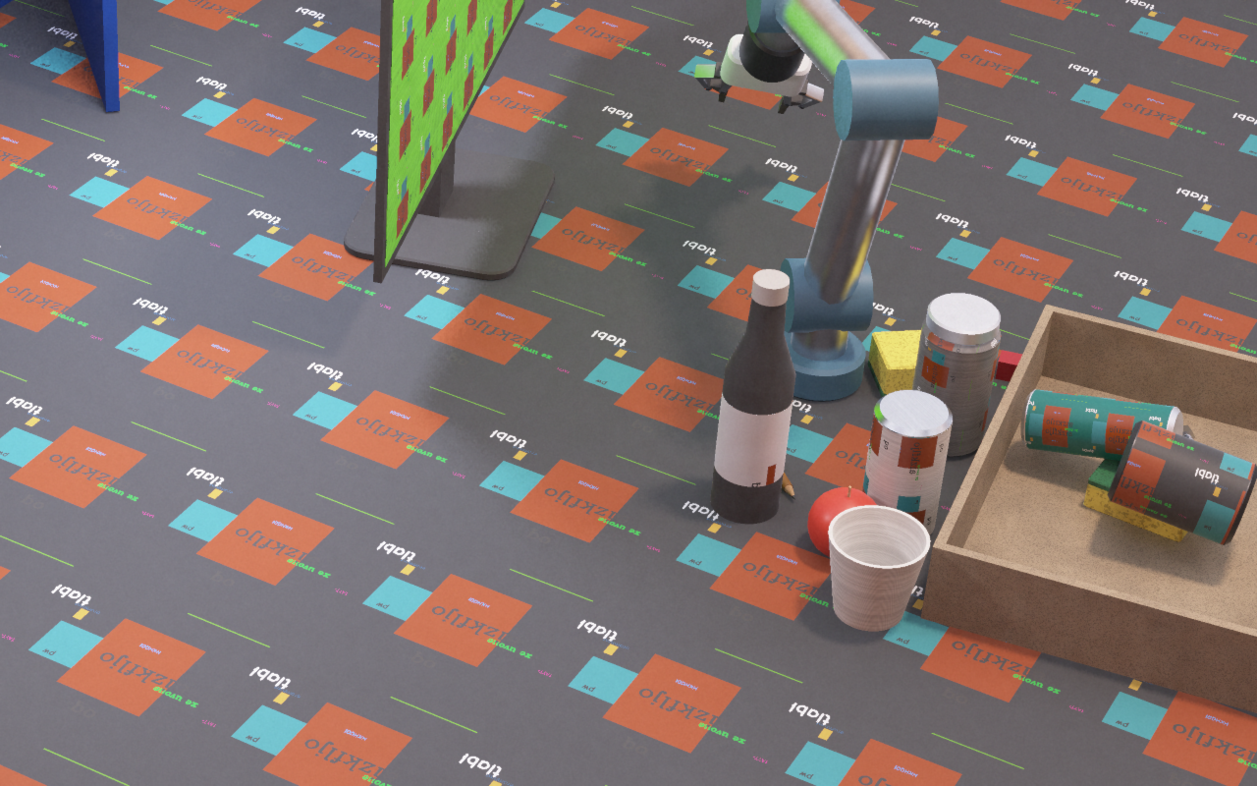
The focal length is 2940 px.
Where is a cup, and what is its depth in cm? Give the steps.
Pixel: (875, 564)
Edges: (879, 506), (879, 630)
Size in the image = 630 - 506 = 124 px
Physical size ≈ 10.3 cm
Depth = focal length * physical size / size in the image = 2940 * 10.3 / 124 = 244.2 cm
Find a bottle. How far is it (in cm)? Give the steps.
Pixel: (755, 410)
Edges: (722, 392), (792, 400)
Size in the image = sqrt((792 - 722)^2 + (400 - 392)^2) = 70 px
Physical size ≈ 5.9 cm
Depth = focal length * physical size / size in the image = 2940 * 5.9 / 70 = 247.8 cm
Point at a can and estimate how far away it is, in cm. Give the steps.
Pixel: (1089, 422)
Edges: (1098, 456), (1105, 398)
Size in the image = sqrt((1105 - 1098)^2 + (456 - 398)^2) = 58 px
Physical size ≈ 5.1 cm
Depth = focal length * physical size / size in the image = 2940 * 5.1 / 58 = 258.5 cm
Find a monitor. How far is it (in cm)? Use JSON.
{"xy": [423, 156], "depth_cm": 270.2}
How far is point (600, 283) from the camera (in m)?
2.816
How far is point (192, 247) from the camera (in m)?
2.816
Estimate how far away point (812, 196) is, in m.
2.977
